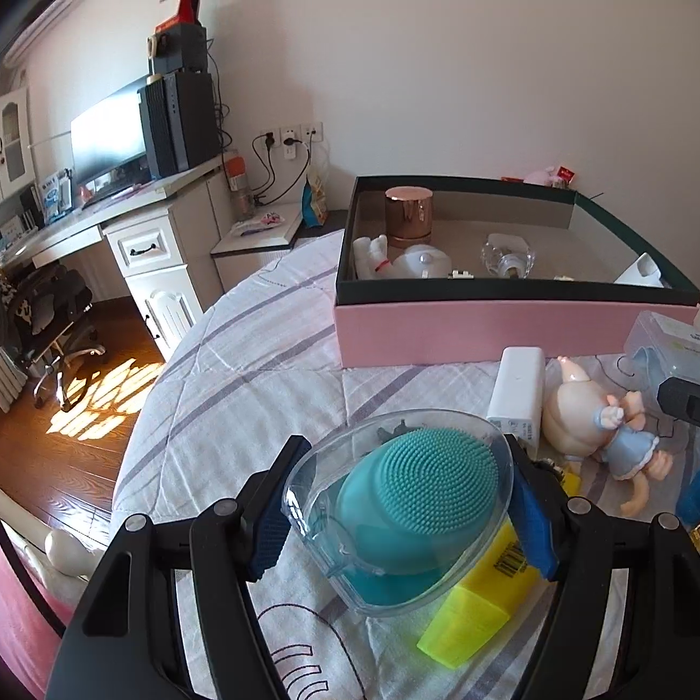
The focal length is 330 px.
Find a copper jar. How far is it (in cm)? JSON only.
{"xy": [407, 205], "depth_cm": 28.5}
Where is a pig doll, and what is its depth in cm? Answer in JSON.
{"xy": [584, 421], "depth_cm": 13.3}
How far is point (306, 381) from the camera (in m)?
0.193
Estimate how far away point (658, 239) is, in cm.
140.2
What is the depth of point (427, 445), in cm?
9.2
